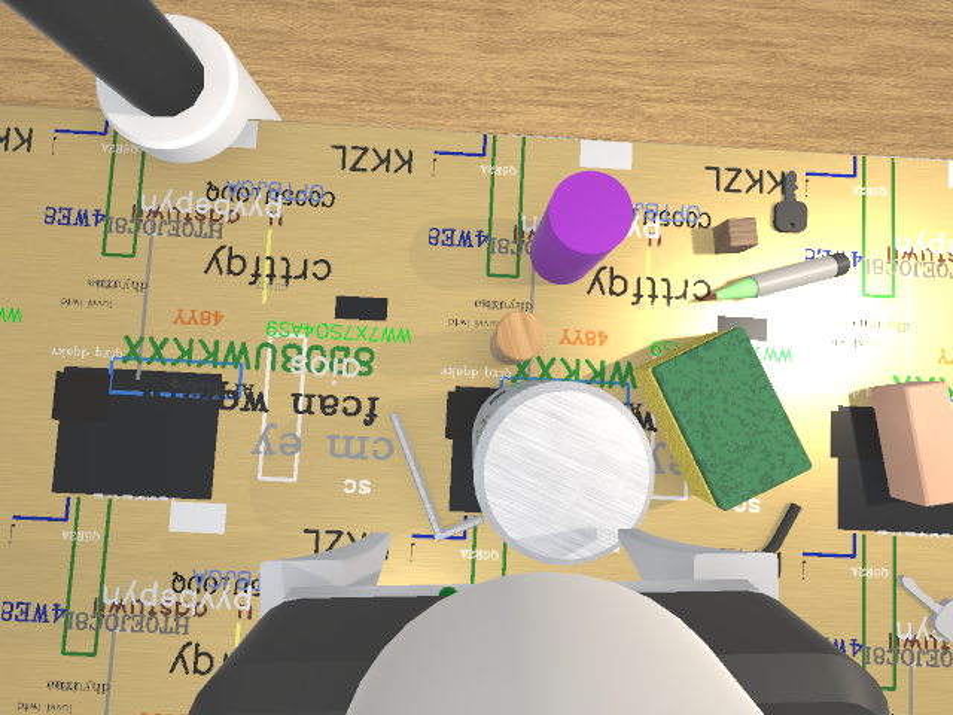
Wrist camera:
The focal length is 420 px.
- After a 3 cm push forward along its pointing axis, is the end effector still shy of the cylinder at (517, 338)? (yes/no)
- Yes.
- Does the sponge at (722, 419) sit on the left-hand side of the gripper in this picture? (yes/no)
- No.
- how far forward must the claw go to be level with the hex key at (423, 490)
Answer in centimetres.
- 11.2 cm.
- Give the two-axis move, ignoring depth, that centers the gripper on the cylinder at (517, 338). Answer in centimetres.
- 1.1 cm right, then 7.7 cm up.
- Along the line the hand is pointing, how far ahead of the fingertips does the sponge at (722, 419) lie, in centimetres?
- 8.6 cm.
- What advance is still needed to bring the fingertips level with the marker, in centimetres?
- 11.0 cm.
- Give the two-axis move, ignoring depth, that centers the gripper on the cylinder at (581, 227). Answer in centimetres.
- 4.3 cm right, then 13.4 cm up.
